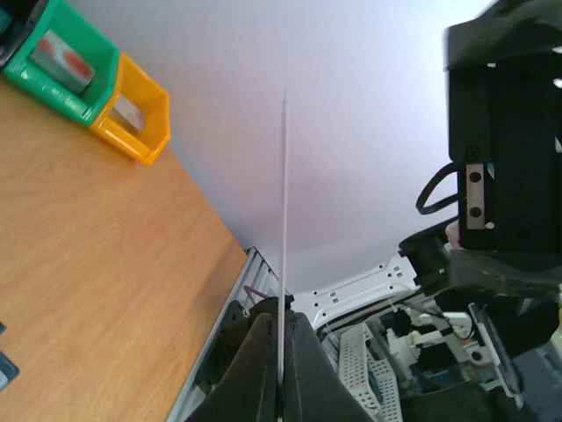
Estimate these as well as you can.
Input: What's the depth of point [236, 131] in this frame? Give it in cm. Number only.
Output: 75.9
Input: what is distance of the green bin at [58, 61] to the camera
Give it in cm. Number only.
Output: 53.3
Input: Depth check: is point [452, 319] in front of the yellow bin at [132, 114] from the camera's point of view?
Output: No.
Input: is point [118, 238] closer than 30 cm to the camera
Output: No.
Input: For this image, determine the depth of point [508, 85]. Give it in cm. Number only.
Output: 17.7
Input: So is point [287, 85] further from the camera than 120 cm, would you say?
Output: No.
